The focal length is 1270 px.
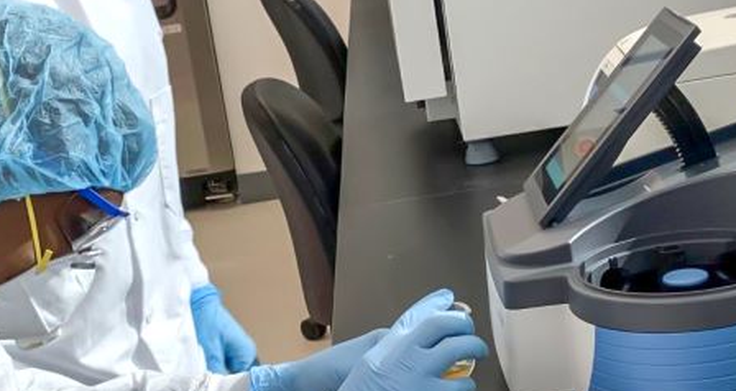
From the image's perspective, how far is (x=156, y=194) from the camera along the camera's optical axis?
1.82 m

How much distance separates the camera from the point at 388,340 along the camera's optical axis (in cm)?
107

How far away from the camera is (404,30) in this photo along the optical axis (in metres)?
1.55

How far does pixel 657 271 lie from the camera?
95cm

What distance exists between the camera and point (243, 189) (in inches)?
174

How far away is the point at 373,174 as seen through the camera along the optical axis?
1.74m

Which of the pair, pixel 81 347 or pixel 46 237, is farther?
pixel 81 347

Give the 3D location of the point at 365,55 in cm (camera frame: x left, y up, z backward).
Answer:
(1, 28, -257)

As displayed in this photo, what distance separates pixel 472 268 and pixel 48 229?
43 cm

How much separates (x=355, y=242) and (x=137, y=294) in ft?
1.21

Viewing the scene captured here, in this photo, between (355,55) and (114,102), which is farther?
(355,55)

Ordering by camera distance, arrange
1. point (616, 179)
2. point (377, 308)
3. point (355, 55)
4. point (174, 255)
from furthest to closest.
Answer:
point (355, 55) → point (174, 255) → point (377, 308) → point (616, 179)

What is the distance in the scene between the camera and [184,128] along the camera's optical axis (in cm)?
432

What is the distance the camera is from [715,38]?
1.27m

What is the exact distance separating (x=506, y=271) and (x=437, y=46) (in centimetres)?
67

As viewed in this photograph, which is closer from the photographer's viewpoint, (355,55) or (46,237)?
(46,237)

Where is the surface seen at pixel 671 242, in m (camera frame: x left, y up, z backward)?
(-0.23, -0.03, -0.95)

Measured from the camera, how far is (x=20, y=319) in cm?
146

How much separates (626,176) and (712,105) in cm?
26

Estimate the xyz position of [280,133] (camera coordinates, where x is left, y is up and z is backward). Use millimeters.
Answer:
(141, 99, -2032)

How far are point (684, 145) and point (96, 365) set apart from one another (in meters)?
0.85

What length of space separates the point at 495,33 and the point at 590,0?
12 cm

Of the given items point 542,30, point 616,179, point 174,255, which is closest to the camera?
point 616,179
